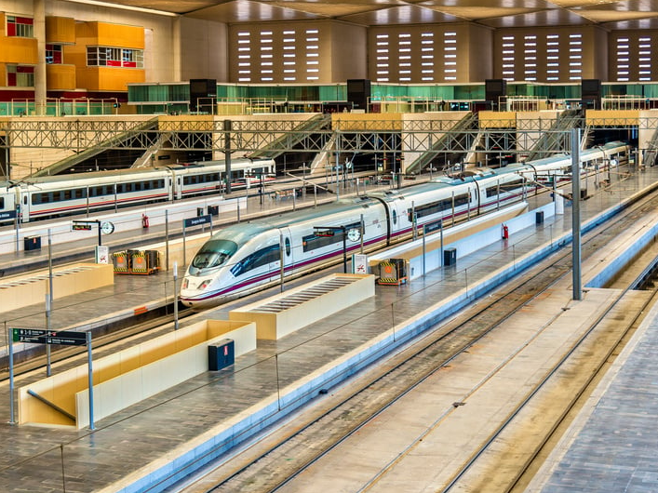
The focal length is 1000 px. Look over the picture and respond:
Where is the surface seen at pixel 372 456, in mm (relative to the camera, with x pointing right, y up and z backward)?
(714, -3425, -16408)

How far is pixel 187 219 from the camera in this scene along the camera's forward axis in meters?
32.3

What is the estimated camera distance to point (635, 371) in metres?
20.3

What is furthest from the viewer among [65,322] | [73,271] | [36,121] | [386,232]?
[36,121]

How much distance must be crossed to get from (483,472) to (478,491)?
2.84 ft

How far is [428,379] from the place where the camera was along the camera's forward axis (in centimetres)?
2127

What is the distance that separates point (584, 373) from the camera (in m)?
21.9

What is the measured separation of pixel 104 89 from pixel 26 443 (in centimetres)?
6634

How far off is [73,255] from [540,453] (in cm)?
2693

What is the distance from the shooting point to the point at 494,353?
23613mm

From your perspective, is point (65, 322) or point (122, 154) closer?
point (65, 322)

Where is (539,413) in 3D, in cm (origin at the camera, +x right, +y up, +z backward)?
(393, -312, -1881)

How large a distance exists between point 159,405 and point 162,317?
11379 mm

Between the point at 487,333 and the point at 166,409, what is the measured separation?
34.4 ft

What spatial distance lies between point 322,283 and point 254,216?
22.9 meters

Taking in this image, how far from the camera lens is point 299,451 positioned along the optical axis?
16.8 meters

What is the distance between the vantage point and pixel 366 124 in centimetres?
6978

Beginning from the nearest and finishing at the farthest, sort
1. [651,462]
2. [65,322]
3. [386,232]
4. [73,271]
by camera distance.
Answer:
[651,462], [65,322], [73,271], [386,232]

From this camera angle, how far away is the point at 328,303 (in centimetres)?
2703

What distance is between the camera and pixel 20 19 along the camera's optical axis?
7073 cm

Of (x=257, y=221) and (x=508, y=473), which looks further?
(x=257, y=221)

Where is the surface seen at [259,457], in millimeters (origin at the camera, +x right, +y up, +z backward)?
(-1142, -3447, -16421)

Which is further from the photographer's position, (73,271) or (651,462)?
(73,271)
